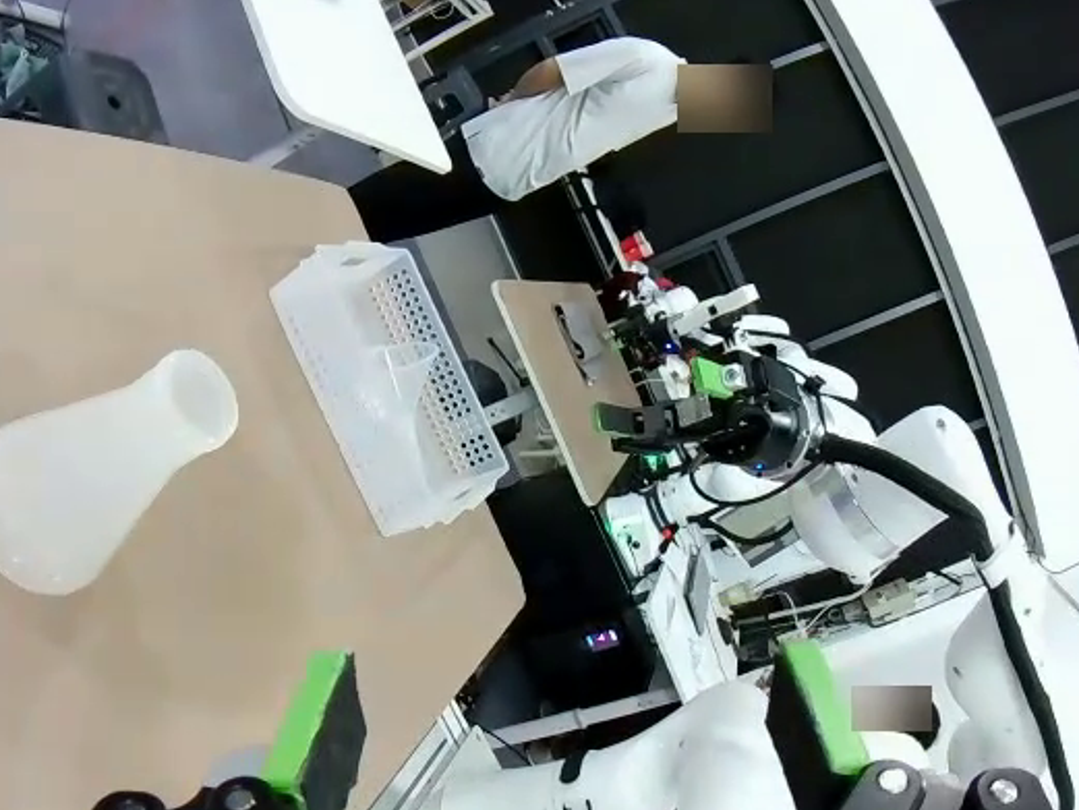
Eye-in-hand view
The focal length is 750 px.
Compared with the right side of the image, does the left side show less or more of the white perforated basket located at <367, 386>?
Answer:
more
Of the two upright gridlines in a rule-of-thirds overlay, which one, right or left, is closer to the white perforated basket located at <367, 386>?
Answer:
left
